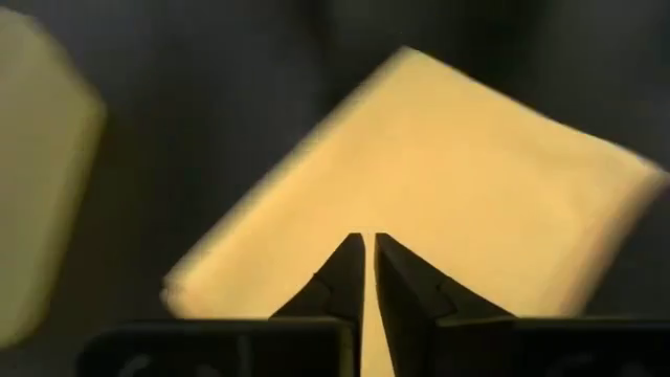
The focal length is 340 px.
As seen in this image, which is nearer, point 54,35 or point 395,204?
point 395,204

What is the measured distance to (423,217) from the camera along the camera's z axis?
0.604 feet

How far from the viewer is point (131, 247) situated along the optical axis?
19.9cm

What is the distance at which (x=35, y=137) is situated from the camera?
0.619 feet

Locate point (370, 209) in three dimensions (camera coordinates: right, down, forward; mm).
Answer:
(18, 10, 190)

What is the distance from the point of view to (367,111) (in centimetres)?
21.8

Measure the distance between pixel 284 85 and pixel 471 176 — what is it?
5.45 inches

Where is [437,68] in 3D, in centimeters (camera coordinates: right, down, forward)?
(6.7, -8.2, 22.6)

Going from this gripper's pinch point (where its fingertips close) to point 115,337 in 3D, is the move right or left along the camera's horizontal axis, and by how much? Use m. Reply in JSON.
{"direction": "left", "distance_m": 0.033}

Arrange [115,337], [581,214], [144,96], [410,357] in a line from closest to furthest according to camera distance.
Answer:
1. [115,337]
2. [410,357]
3. [581,214]
4. [144,96]

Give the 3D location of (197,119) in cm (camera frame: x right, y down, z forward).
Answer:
(-9.7, -5.0, 23.3)

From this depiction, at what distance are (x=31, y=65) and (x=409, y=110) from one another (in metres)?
0.219

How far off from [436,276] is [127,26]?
332 mm

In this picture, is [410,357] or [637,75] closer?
[410,357]

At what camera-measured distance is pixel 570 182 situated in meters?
0.183

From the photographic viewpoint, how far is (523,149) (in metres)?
0.194

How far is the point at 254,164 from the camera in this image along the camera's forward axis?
21.2 centimetres

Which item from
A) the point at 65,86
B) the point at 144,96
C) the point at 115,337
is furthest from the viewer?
the point at 144,96

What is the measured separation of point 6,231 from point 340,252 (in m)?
0.189

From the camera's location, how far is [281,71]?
0.242 metres

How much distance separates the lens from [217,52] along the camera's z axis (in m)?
0.258

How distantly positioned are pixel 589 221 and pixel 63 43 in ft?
1.336

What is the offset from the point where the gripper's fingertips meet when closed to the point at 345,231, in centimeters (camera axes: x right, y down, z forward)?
(-0.6, 0.3, 7.6)

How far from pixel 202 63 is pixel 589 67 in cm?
26.6

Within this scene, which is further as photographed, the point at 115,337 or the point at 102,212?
the point at 102,212

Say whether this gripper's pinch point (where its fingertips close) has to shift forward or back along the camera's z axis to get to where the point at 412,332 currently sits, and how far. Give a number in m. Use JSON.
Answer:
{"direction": "back", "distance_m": 0.042}

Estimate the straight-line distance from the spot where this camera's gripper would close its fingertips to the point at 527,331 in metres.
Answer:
0.075
